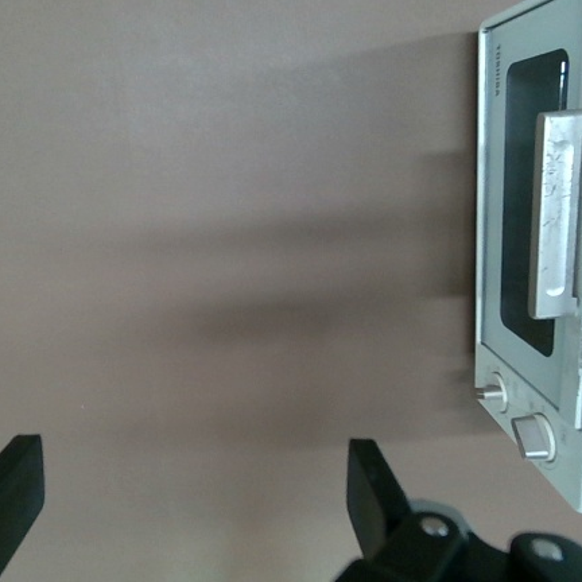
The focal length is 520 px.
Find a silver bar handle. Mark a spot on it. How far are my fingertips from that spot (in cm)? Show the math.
Where the fingertips would meet: at (205, 437), depth ≈ 15.5 cm
Silver bar handle: at (562, 130), depth ≈ 31.3 cm
Forward = object depth - fingertip depth = 31.3 - 15.5 = 15.8 cm
Right of the fingertips ≈ 20.7 cm
Down from the fingertips ≈ -13.2 cm
Distance = sqrt(forward^2 + right^2 + down^2) = sqrt(15.8^2 + 20.7^2 + (-13.2)^2) = 29.2 cm
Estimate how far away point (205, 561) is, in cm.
60.5
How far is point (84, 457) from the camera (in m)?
0.573
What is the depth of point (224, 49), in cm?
48.0
